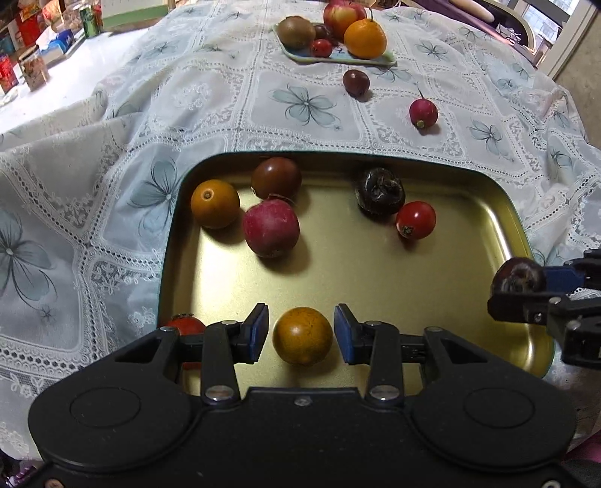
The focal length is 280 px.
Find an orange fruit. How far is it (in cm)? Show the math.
Location: (302, 335)
Edges: (302, 306), (302, 366)
Apparent size = 366 - 306 = 60 px
Physical size: about 3.2 cm
Depth = focal length * physical size / apparent size = 280 * 3.2 / 60 = 14.9 cm
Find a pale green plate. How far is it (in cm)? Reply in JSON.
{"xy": [338, 56], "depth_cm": 36.9}
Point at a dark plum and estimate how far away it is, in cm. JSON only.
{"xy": [356, 83], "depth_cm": 30.3}
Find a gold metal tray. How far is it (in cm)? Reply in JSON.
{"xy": [376, 278], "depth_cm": 21.6}
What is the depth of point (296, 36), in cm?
33.0
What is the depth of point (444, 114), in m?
0.32
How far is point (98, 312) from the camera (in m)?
0.14
